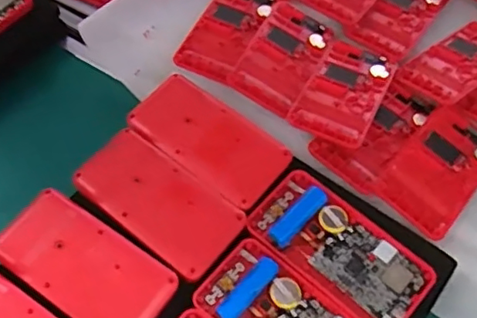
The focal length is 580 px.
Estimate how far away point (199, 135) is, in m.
0.441
